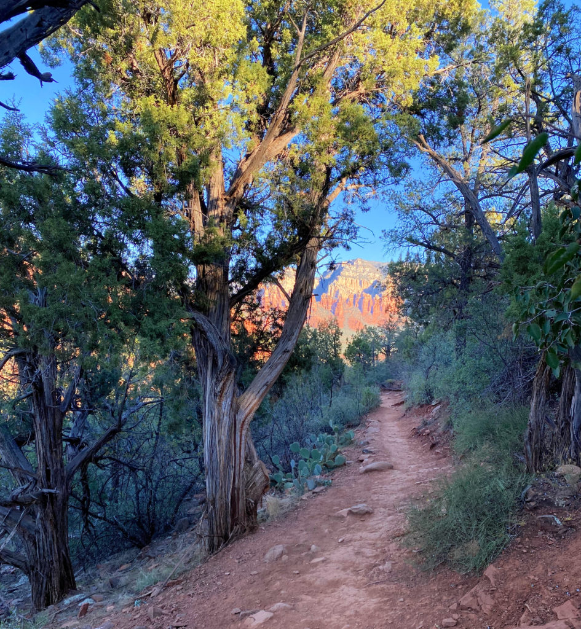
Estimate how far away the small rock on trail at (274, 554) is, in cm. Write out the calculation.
Opposite edges: (264, 559), (284, 548)
Real size ~ 28.1 cm
Apparent size = sqrt((284 - 264)**2 + (559 - 548)**2) = 23 px
Focal length ~ 460 px
Distance from the camera = focal length * real size / apparent size = 460 * 28.1 / 23 = 562.0 cm
